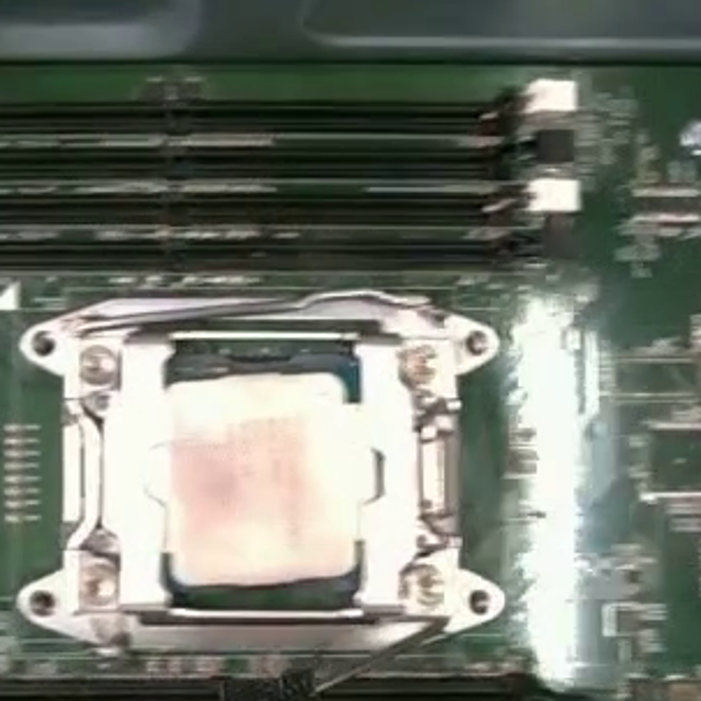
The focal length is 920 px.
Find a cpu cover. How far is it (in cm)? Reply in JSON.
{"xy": [429, 466], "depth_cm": 19.4}
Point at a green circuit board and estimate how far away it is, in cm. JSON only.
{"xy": [685, 491], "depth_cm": 20.0}
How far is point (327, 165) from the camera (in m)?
0.200
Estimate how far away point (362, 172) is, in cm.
20.0
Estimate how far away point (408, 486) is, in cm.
19.3
